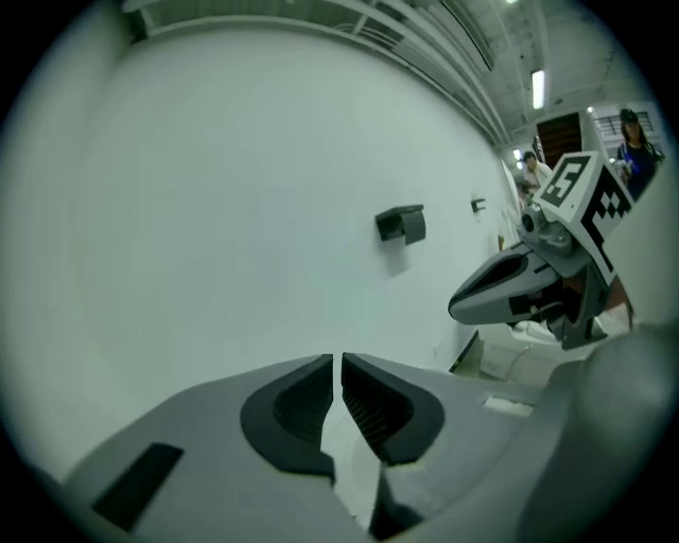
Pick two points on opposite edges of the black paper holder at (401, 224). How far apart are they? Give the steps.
Physical span ≈ 10.8 cm
Edge pixels: (398, 206), (402, 239)
Span in the image = √((402 - 398)² + (239 - 206)²) = 33 px
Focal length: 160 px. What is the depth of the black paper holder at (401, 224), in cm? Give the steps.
Depth = focal length · physical span / span in the image = 160 · 10.8 / 33 = 52.4 cm
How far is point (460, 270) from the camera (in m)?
0.880
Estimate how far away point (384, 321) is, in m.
0.583
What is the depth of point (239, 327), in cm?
36.9
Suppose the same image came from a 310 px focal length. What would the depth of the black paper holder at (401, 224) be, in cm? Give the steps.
Depth = focal length · physical span / span in the image = 310 · 10.8 / 33 = 101.5 cm
